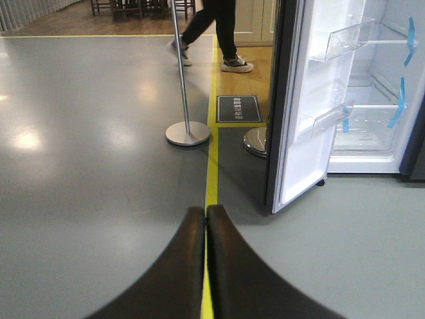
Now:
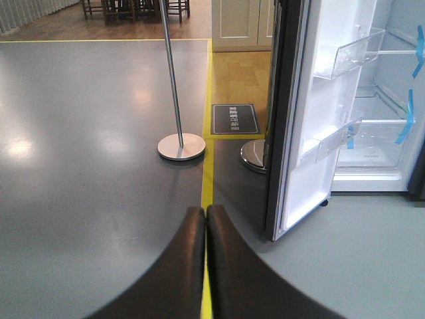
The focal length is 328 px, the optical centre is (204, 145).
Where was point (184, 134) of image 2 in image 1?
[190, 122]
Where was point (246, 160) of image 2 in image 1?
[249, 146]
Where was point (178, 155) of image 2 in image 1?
[185, 141]
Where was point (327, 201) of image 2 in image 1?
[323, 181]
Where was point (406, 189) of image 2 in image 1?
[398, 170]
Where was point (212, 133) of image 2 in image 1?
[217, 121]
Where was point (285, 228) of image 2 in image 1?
[283, 202]
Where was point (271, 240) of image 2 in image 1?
[271, 213]
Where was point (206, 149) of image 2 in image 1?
[211, 136]
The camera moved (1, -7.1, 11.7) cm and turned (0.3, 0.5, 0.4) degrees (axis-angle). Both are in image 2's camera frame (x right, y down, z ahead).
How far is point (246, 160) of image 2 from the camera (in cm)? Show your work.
Match in image 1: (249, 146)
Lens distortion: small
Corrected for the turn = (249, 146) rotated by (-0.3, -0.5, -0.4) degrees = (246, 147)
Parallax in y = 147 - 160 = -13 px
Pixels from centre = 147 - 145 = 2 px
Depth = (focal length * move down - pixels from centre * move ahead) / parallax = (328 * (-7.1) - 2 * 11.7) / (-13) = (-2328.8 - 23.4) / (-13) = -2352.2 / (-13) = 180.9 cm
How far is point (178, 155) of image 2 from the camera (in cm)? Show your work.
Match in image 1: (185, 141)
Lens distortion: small
Corrected for the turn = (185, 141) rotated by (-0.3, -0.5, -0.4) degrees = (182, 143)
Parallax in y = 143 - 155 = -12 px
Pixels from centre = 143 - 145 = -2 px
Depth = (focal length * move down - pixels from centre * move ahead) / parallax = (328 * (-7.1) - (-2) * 11.7) / (-12) = (-2328.8 - (-23.4)) / (-12) = -2305.4 / (-12) = 192.1 cm
